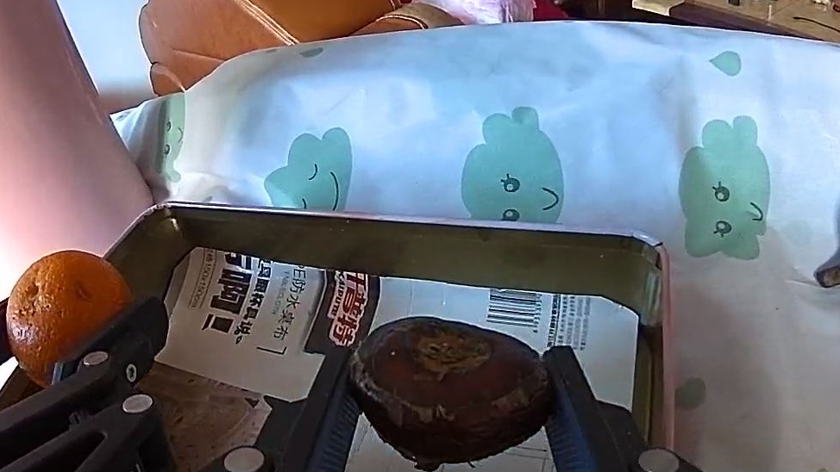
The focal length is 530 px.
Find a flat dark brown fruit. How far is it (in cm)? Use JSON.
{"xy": [449, 398], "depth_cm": 9.4}
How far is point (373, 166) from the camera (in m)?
0.24
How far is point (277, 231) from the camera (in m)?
0.19
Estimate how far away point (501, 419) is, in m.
0.09
